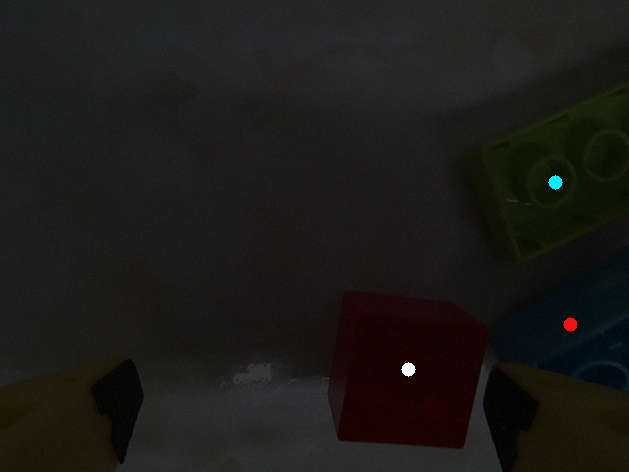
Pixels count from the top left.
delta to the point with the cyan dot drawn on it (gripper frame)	6.3 cm right, then 4.1 cm up, then 2.7 cm forward.
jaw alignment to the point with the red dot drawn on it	6.3 cm right, then 1.2 cm up.
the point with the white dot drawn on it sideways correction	2.4 cm right.
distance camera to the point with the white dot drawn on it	9.4 cm.
